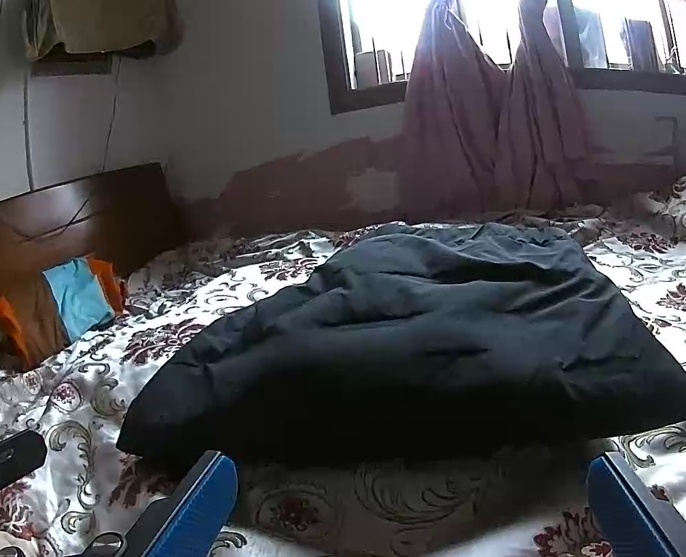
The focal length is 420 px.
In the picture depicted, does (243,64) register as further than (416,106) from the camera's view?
Yes

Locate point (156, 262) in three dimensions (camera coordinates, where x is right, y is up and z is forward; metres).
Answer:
(-0.762, 0.084, 1.586)

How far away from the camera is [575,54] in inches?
44.26

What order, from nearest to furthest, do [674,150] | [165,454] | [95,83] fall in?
[165,454] < [674,150] < [95,83]

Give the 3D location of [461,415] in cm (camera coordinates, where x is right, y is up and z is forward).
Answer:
(7.9, -9.2, 26.2)

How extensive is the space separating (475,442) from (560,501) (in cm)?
7.4

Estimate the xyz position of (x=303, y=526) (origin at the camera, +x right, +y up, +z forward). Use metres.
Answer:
(-0.036, -0.182, 0.272)

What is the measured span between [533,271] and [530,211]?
98.0cm

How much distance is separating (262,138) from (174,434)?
1491mm

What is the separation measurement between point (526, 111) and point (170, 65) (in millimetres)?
1572

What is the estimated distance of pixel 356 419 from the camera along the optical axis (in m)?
0.289

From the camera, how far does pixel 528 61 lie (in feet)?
3.785

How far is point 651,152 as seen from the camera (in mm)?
1087

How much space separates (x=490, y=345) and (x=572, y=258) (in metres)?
0.164

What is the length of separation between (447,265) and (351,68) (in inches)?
52.87

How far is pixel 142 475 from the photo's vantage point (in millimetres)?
353

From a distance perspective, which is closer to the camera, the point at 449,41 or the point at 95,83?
the point at 449,41

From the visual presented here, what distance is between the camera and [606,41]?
1090 mm

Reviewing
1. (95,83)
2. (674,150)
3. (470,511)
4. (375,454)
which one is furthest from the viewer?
(95,83)

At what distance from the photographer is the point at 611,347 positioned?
256 millimetres

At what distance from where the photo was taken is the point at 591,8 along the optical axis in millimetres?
1066

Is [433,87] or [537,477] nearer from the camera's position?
[537,477]

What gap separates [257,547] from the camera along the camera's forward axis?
0.802 ft
